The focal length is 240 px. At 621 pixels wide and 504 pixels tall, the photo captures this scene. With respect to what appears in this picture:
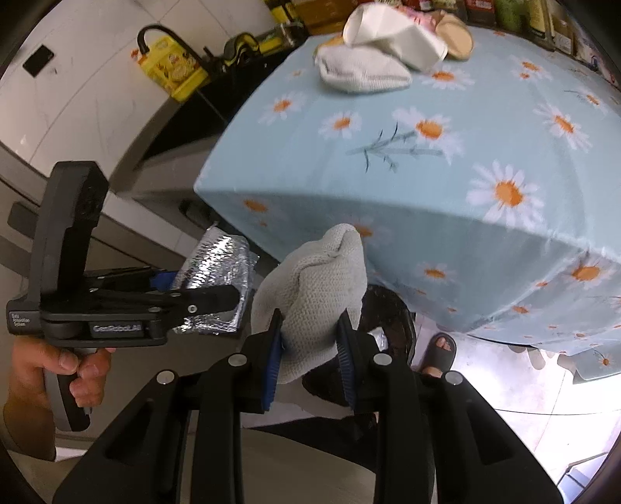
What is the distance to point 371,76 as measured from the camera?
0.160 m

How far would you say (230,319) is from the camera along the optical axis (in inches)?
6.42

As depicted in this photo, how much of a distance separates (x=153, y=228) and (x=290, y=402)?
89.9cm

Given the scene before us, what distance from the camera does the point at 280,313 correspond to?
0.104 m

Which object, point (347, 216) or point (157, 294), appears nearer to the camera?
point (157, 294)

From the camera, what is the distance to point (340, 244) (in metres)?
0.134

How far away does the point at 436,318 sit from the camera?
0.424 m

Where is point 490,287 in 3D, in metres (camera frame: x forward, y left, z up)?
(0.182, -0.179, -0.029)

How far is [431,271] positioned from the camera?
0.712 feet

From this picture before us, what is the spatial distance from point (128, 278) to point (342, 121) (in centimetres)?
22.6

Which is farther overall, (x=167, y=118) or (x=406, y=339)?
(x=167, y=118)

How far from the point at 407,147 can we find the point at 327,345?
0.139 metres

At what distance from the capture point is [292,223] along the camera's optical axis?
24.4 cm

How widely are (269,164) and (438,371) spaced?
2.868 ft

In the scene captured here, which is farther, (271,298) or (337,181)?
(337,181)

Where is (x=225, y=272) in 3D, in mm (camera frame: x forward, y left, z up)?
(164, 59, -11)

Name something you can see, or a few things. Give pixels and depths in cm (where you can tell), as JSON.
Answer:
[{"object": "white paper cup", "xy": [392, 35]}, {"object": "black-lined bin", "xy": [388, 321], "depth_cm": 48.1}, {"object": "grey knitted rag", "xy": [314, 294], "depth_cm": 10.1}, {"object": "worktop", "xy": [427, 186], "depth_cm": 12.9}]

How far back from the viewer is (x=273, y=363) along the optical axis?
3.26 inches
